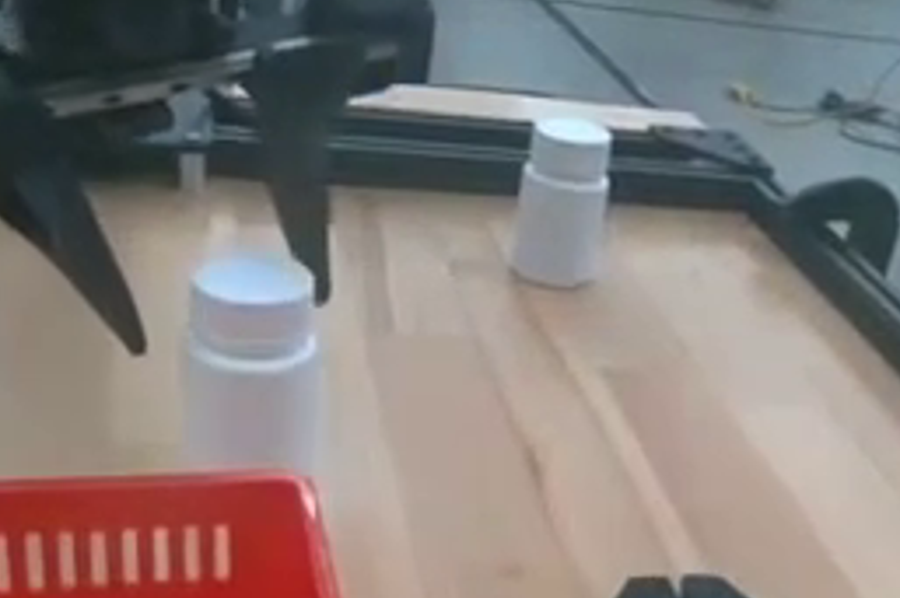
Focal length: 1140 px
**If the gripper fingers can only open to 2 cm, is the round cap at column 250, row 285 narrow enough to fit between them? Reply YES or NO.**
NO

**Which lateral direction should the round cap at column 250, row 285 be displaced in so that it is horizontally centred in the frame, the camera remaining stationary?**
Right

